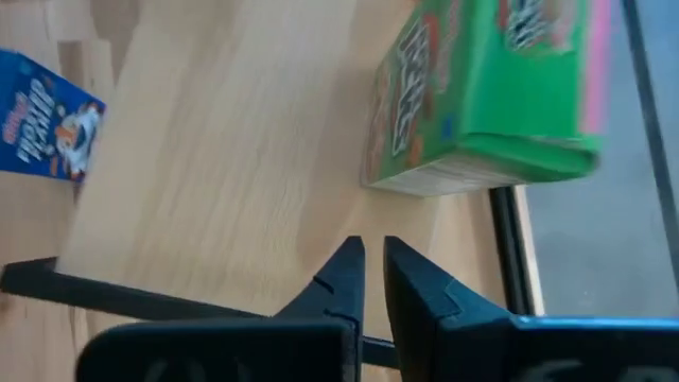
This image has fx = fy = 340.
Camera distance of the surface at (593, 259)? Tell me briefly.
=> About 1356 millimeters from the camera.
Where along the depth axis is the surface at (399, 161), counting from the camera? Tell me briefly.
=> About 136 millimeters from the camera.
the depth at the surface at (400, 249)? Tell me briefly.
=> It's roughly 94 millimeters from the lens.
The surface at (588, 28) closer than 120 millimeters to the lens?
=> yes
